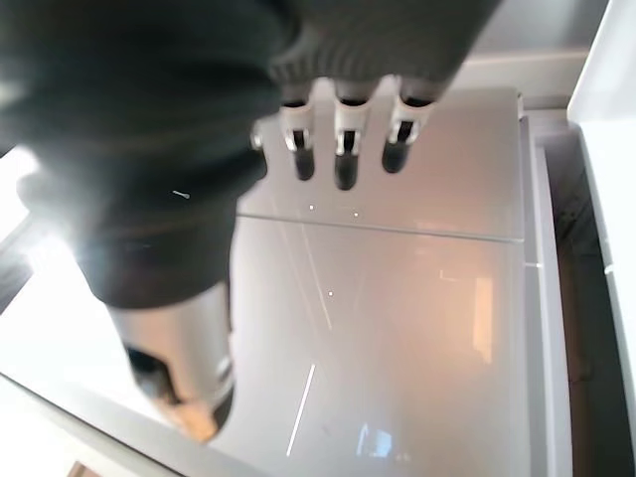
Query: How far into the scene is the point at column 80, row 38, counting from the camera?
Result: around 1.6 inches
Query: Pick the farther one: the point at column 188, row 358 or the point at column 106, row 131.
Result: the point at column 188, row 358
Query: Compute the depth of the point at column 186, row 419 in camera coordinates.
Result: around 3.5 inches
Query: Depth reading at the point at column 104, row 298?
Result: around 2.5 inches
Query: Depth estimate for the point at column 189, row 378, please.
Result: around 3.0 inches
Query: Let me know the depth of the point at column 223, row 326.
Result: around 3.2 inches
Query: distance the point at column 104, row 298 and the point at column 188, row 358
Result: around 0.9 inches
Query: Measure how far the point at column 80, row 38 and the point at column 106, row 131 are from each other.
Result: around 0.5 inches
